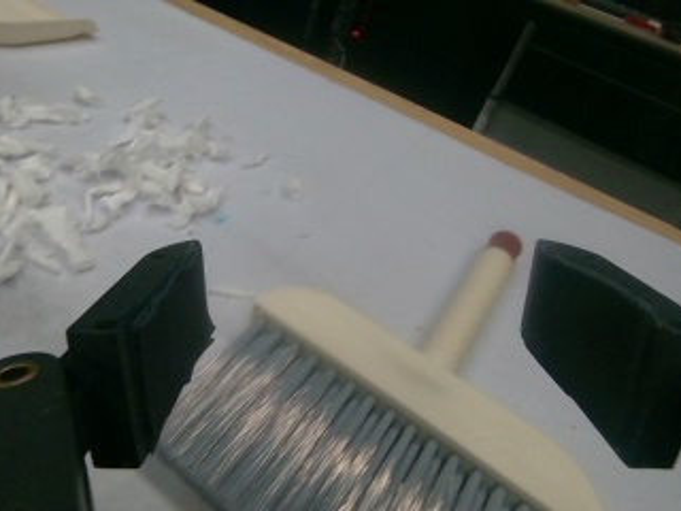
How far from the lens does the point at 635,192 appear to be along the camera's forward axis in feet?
5.070

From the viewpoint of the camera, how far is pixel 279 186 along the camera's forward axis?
1.034ft

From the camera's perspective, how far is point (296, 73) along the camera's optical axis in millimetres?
480

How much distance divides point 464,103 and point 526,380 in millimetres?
1629

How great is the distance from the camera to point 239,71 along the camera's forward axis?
0.443 meters

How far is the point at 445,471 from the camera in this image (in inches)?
7.45

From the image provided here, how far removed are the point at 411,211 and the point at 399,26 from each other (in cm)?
168.2

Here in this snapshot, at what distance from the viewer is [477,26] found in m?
1.586

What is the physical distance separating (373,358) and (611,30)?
105.7 centimetres

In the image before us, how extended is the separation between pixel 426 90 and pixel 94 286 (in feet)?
5.767

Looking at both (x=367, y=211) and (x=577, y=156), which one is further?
(x=577, y=156)

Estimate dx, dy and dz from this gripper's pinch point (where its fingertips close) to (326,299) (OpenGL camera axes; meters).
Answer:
(-0.013, -0.017, -0.134)

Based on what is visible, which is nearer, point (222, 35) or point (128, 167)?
point (128, 167)

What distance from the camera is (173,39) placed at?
0.459 m

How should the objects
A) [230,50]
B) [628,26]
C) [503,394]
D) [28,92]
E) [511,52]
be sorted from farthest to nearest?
1. [511,52]
2. [628,26]
3. [230,50]
4. [28,92]
5. [503,394]

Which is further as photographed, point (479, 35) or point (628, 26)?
point (479, 35)

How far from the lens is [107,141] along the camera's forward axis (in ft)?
0.983

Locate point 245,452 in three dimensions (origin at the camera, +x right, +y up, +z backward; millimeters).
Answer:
(-36, -75, -174)

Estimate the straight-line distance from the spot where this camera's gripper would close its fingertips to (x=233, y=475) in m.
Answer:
0.102

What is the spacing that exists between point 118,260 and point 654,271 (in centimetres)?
38.5

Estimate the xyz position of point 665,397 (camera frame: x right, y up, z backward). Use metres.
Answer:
(0.048, -0.021, -0.069)

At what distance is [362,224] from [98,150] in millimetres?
176

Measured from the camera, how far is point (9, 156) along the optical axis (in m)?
0.260

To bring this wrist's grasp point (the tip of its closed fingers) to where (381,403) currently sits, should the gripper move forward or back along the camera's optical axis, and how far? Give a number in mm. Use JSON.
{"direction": "forward", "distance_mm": 95}

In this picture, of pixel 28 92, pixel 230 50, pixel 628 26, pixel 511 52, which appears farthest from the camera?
pixel 511 52

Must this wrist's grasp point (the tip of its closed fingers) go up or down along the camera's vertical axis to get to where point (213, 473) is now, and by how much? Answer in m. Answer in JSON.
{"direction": "down", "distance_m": 0.072}

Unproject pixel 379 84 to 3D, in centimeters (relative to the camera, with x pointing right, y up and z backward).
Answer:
(16.1, 70.6, -190.6)
